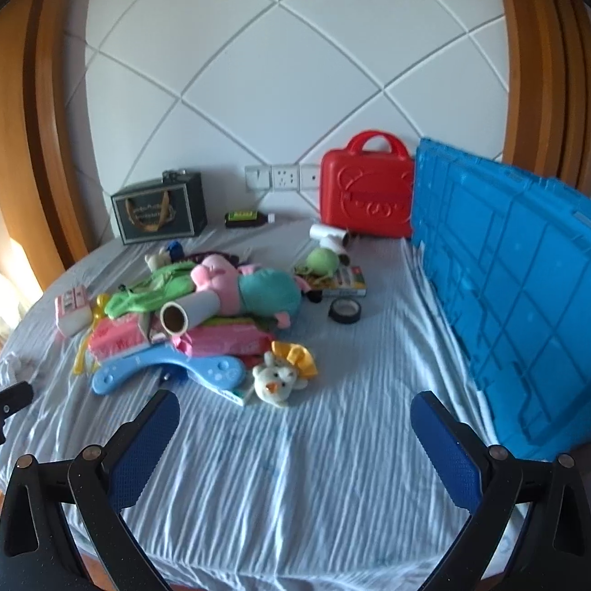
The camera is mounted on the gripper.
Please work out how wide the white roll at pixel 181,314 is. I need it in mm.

46 millimetres.

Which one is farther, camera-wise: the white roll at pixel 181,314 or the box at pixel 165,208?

The box.

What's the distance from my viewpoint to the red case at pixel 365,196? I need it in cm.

65.3 centimetres.

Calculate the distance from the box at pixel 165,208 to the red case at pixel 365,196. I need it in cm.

55.1 centimetres.

